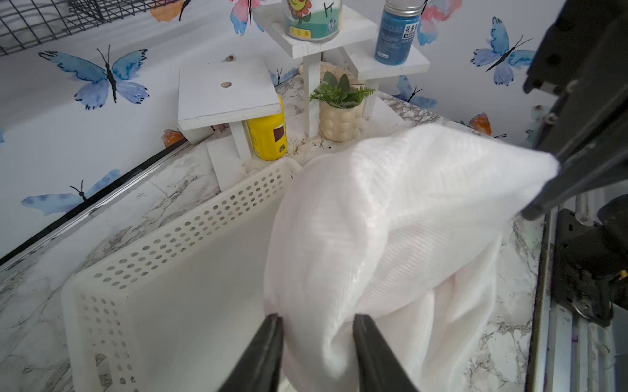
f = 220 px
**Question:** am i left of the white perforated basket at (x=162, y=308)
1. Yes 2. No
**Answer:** 2.

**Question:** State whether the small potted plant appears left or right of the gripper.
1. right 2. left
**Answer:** 1.

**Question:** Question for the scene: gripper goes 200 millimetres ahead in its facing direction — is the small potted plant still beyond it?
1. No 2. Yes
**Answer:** 2.

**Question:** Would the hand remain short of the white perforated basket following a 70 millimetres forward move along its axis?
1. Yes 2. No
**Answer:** 1.

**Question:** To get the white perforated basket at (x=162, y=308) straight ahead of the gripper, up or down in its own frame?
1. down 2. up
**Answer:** 1.

